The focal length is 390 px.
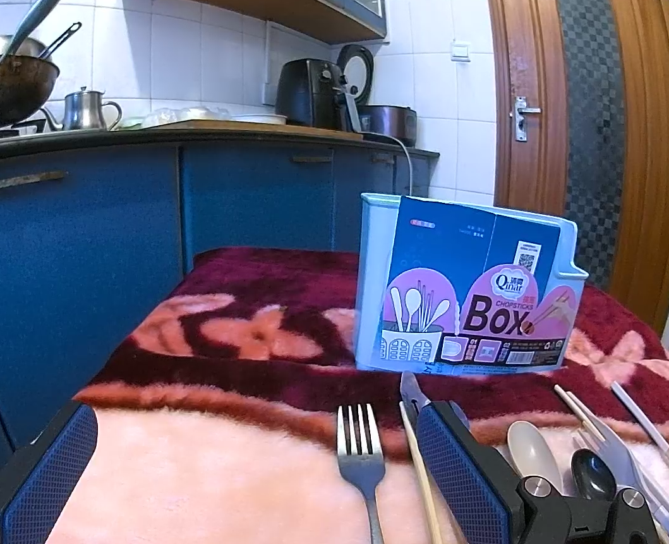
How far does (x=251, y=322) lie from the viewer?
0.334 m

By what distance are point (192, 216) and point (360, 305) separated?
1.501 feet

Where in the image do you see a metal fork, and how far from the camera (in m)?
(362,466), 0.178 m

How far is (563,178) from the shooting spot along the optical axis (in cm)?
130.6

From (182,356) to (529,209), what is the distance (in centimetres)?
148.2

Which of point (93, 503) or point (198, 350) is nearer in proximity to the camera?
point (93, 503)

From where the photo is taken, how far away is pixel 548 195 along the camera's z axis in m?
1.355

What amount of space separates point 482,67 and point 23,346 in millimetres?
1720

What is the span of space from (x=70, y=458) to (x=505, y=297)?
0.855ft

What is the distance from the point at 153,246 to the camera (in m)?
0.580

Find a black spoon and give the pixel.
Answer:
(594, 477)

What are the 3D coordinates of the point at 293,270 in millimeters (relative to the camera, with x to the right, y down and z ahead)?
(-51, -2, 482)

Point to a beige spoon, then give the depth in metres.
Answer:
(532, 453), 0.183 metres

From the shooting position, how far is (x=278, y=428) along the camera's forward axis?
0.660 feet

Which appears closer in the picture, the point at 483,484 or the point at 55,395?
the point at 483,484

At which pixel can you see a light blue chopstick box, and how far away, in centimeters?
[465, 289], 25.2 centimeters

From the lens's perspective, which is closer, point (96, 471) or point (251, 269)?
point (96, 471)

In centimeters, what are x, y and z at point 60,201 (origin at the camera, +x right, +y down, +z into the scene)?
(-36.6, -10.3, 43.0)

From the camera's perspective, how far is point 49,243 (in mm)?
427

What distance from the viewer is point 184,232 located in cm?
63.4

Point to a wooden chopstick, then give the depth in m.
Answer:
[427, 498], 0.157 m

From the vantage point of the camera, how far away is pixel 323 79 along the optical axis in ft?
3.887
